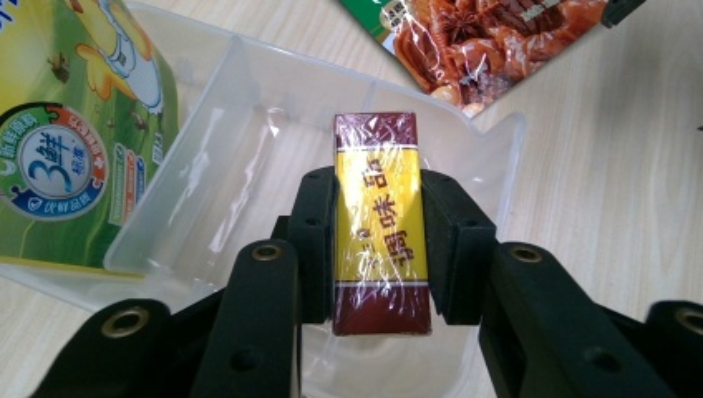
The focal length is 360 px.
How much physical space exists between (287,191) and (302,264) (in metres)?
0.146

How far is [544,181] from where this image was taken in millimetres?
234

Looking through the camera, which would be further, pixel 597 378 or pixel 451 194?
pixel 451 194

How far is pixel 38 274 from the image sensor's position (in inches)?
4.71

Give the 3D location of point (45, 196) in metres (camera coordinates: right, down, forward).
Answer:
(-0.108, -0.001, 0.126)

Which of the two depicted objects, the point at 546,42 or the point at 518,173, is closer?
the point at 518,173

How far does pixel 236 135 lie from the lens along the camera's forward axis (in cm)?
22.8

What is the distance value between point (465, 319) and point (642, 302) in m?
0.197

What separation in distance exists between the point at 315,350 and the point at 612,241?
194mm

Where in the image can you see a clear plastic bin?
(249, 100)

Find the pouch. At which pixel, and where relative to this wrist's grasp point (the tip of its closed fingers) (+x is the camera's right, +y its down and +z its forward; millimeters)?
(75,125), offset (-116, -30, 25)

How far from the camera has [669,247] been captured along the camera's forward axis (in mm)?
225

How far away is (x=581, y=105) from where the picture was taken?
254 mm

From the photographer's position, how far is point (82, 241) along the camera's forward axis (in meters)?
0.140

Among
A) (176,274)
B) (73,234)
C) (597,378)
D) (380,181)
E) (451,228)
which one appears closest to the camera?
(597,378)

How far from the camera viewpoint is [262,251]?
0.255 feet

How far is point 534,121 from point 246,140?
0.196 m

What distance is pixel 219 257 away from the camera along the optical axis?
0.211 metres

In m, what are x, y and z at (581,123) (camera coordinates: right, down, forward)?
(0.160, -0.053, 0.249)
